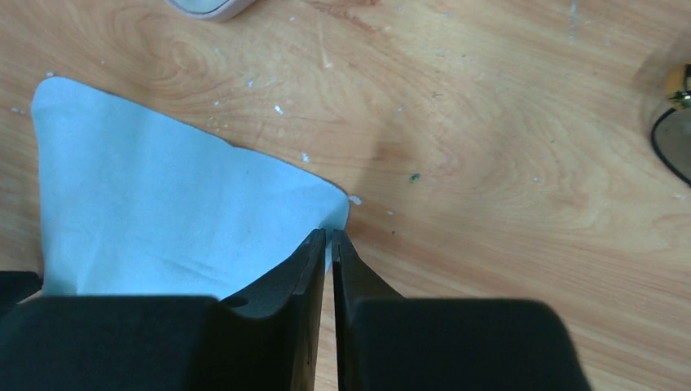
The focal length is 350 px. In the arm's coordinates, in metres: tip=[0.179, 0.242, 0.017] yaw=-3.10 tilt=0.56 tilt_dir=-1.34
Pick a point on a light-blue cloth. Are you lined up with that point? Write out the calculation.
Light-blue cloth: pixel (178, 212)
Where the gripper would land: (329, 236)
Offset right in the picture ≈ -0.069 m
Offset up in the picture ≈ 0.008 m
Picture right, in the arm's axes = (cos(yaw), sin(yaw)) = (cos(-3.10), sin(-3.10)) = (-0.999, -0.042)
Picture up, in the arm's axes = (-sin(yaw), cos(yaw)) = (0.042, -0.999)
Move = offset right × picture right + offset up × picture up = -0.069 × (-0.999, -0.042) + 0.008 × (0.042, -0.999) = (0.069, -0.005) m
Target = tip + move = (0.179, 0.242) + (0.069, -0.005) = (0.248, 0.237) m
Length of the move = √(0.069² + (-0.005)²) = 0.069 m
Lined up (within 0.02 m)? 0.069 ≥ 0.02, so no
